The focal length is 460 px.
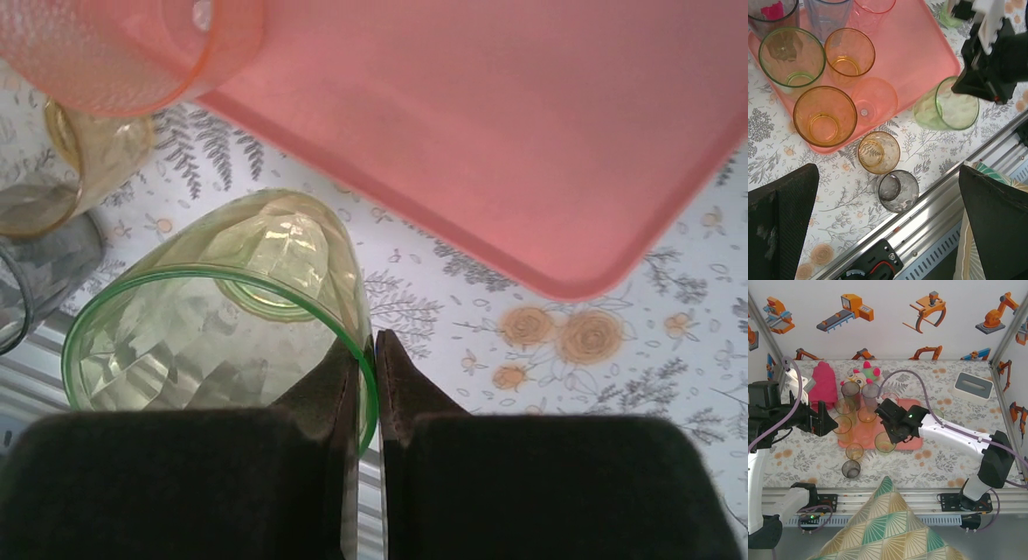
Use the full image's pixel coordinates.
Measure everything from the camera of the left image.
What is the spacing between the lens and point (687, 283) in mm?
269

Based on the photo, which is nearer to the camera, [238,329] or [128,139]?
[238,329]

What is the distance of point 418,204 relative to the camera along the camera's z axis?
0.830 ft

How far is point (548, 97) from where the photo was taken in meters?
0.228

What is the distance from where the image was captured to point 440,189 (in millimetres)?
249

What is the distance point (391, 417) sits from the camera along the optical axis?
0.077 m

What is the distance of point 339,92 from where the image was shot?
23.1cm

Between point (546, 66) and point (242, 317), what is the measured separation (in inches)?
7.29

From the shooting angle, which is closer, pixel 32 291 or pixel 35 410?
pixel 32 291

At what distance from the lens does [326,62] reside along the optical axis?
226mm

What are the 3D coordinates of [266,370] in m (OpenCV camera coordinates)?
(-0.040, 0.034, 0.168)

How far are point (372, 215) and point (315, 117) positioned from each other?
0.061 meters

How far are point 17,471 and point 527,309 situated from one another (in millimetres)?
274

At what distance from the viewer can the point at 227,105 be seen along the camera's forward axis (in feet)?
0.771

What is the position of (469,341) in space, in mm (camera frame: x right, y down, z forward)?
(59, 40, 290)

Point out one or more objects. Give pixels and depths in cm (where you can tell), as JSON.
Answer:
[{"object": "tray", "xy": [503, 128], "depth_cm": 23.5}, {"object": "green glass", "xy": [223, 315]}]

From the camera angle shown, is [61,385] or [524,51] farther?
[61,385]

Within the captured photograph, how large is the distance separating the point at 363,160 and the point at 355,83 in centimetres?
3.8
